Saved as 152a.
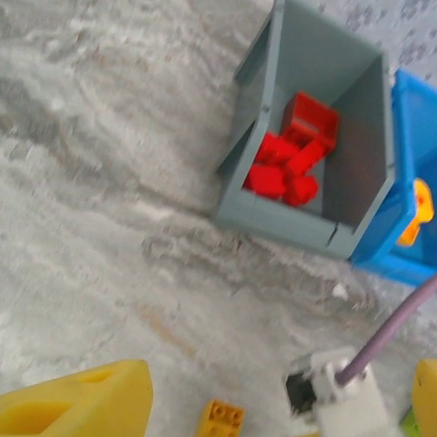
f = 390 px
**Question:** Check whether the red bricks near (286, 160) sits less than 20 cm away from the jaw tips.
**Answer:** No.

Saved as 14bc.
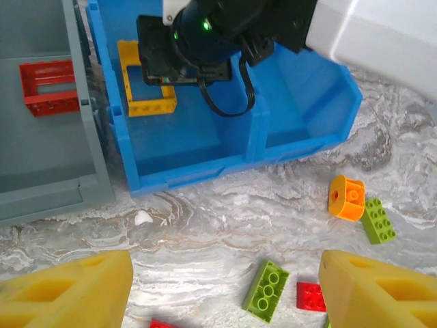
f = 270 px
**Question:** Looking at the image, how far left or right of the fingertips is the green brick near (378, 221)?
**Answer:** 22.8 cm to the right.

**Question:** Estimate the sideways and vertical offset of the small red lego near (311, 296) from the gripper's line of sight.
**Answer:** 10.9 cm to the right; 22.0 cm down.

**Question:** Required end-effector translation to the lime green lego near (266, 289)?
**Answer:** 5.1 cm to the right; 20.6 cm down; 15.9 cm forward.

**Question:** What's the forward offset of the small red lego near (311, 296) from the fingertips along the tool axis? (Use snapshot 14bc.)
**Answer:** 16.1 cm.

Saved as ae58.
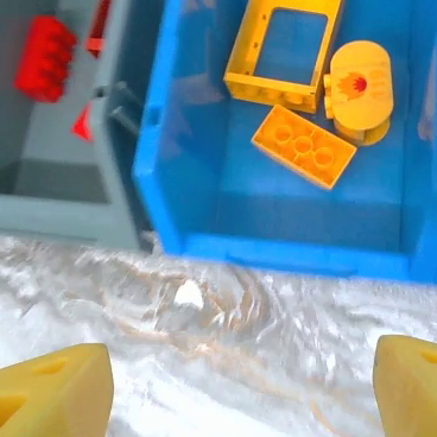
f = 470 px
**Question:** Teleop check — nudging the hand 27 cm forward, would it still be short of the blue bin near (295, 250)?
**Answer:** No.

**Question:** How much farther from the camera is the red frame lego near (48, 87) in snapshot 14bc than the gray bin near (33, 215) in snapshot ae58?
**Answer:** 5.5 cm.

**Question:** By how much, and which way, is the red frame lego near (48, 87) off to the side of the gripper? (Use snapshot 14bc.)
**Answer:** 24.0 cm to the left.

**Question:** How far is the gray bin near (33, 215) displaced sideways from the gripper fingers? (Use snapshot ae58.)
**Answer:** 13.4 cm to the left.

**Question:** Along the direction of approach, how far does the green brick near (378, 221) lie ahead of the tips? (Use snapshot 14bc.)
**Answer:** 25.3 cm.

